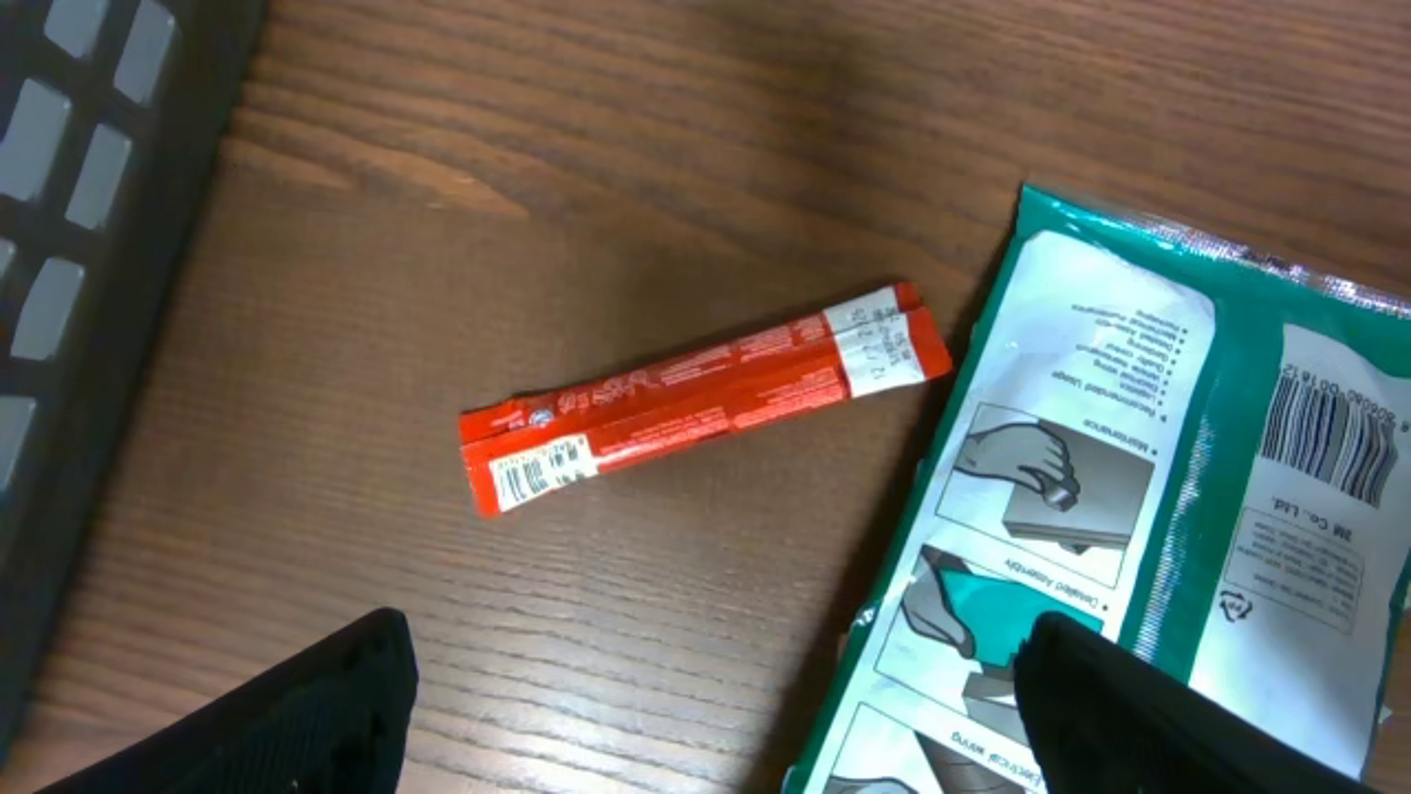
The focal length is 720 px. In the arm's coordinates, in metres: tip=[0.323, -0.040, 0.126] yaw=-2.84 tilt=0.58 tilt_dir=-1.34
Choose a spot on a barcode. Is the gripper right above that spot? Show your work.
Barcode: pixel (1330, 431)
Where the gripper would land: (685, 552)
Gap right in the picture ≈ 0.184 m
Gap up in the picture ≈ 0.039 m
Picture right, in the arm's axes = (cos(yaw), sin(yaw)) = (cos(-2.84), sin(-2.84)) = (-0.955, -0.297)
Picture up, in the arm's axes = (-sin(yaw), cos(yaw)) = (0.297, -0.955)
Move = gap right · picture right + gap up · picture up = 0.184 · (-0.955, -0.297) + 0.039 · (0.297, -0.955) = (-0.164, -0.092) m
Target = tip + move = (0.323, -0.040) + (-0.164, -0.092) = (0.159, -0.132) m
Length of the move = √((-0.164)² + (-0.092)²) = 0.188 m
Lined up (within 0.02 m)? 0.188 ≥ 0.02, so no
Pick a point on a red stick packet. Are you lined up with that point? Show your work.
Red stick packet: pixel (545, 440)
Where the gripper would land: (685, 552)
Gap right in the picture ≈ -0.045 m
Gap up in the picture ≈ 0.035 m
Picture right, in the arm's axes = (cos(yaw), sin(yaw)) = (cos(-2.84), sin(-2.84)) = (-0.955, -0.297)
Picture up, in the arm's axes = (-sin(yaw), cos(yaw)) = (0.297, -0.955)
Move = gap right · picture right + gap up · picture up = -0.045 · (-0.955, -0.297) + 0.035 · (0.297, -0.955) = (0.053, -0.020) m
Target = tip + move = (0.323, -0.040) + (0.053, -0.020) = (0.376, -0.060) m
Length of the move = √(0.053² + (-0.020)²) = 0.057 m
Lined up (within 0.02 m)? 0.057 ≥ 0.02, so no
